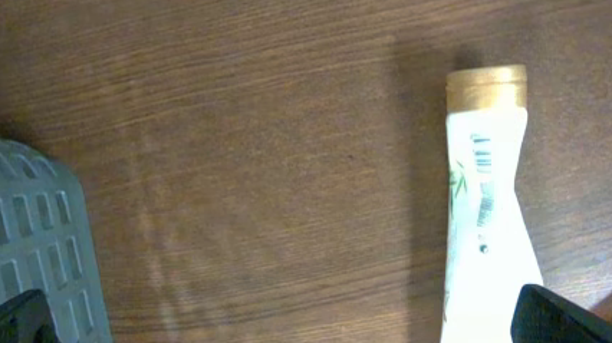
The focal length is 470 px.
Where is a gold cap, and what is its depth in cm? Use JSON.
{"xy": [490, 88], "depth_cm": 29.1}
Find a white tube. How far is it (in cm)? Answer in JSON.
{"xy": [493, 264], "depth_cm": 29.7}
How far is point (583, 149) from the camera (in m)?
0.321
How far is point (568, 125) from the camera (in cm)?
32.2
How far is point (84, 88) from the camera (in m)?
0.365
